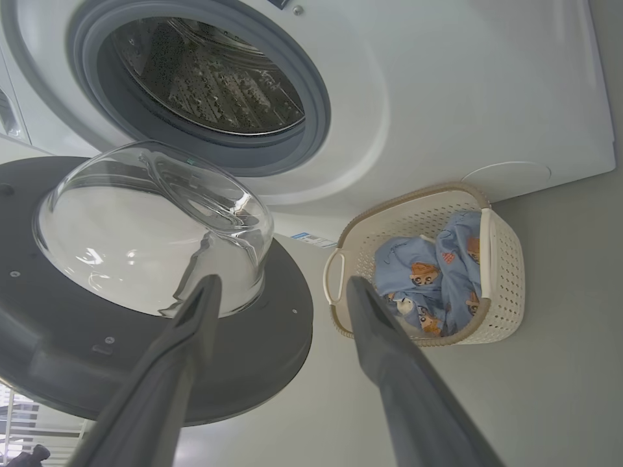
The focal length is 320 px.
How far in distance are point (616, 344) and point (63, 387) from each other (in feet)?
1.896

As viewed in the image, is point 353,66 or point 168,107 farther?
point 168,107

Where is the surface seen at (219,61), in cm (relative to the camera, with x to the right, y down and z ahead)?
(-21.0, -38.9, 72.9)

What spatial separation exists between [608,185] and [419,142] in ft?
0.857

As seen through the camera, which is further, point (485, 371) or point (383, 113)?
point (485, 371)

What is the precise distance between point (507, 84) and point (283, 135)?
0.329m

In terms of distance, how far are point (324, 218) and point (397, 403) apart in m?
0.618

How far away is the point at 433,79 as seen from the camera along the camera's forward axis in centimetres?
33.1

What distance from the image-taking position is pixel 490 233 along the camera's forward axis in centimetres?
41.5

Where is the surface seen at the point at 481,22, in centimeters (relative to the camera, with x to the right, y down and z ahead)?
(13.3, -16.6, 27.5)

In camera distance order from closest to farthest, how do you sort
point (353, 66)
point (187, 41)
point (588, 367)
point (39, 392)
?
1. point (39, 392)
2. point (353, 66)
3. point (588, 367)
4. point (187, 41)

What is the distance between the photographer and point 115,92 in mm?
446

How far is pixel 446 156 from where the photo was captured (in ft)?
1.450

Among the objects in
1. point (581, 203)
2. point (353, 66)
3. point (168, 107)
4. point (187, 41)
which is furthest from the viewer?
point (187, 41)

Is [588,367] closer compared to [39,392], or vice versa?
[39,392]

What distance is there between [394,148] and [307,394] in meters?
0.648

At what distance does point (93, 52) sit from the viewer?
0.360 m

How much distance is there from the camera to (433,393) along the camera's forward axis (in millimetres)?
68

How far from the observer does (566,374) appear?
0.416 metres

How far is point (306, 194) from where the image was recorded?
613 mm

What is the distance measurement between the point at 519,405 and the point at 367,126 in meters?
0.428

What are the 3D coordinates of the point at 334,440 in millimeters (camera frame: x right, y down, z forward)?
(52, 457, 679)

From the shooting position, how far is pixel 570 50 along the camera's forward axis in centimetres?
38.9
